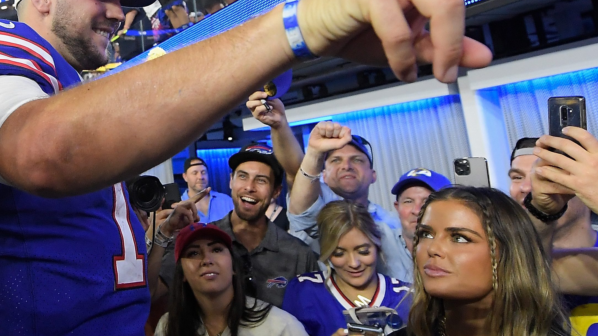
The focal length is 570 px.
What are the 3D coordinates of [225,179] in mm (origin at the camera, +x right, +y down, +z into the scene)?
(-1288, 188, 10264)

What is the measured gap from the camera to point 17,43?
92 cm

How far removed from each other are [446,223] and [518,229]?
0.23m

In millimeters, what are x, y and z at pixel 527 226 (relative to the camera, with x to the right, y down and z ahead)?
(743, 191, 1796)

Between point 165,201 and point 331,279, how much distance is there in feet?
3.57

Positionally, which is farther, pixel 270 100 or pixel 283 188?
pixel 283 188

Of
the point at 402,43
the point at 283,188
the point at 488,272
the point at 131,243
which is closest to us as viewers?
the point at 402,43

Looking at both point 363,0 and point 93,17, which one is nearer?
point 363,0

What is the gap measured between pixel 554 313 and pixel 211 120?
1.45 m

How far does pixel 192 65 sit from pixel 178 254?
2274 millimetres

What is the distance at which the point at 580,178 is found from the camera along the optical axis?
1.32 metres

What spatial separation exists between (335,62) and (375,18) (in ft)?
18.5

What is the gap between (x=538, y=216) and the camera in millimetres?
1908

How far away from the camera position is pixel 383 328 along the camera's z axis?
2.02 metres

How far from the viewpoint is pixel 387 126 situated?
690cm

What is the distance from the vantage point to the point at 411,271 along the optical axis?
3.16m

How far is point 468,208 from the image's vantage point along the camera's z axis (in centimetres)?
182

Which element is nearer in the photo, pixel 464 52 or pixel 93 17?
pixel 464 52

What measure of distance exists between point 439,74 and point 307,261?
8.46ft

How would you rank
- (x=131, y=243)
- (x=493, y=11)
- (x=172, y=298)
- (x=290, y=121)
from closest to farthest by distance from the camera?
(x=131, y=243) → (x=172, y=298) → (x=493, y=11) → (x=290, y=121)

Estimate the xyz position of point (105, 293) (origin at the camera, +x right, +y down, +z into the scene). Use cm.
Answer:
(-35, 23, 108)

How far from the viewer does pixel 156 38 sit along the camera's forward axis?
8.33 meters

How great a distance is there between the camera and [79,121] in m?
0.61
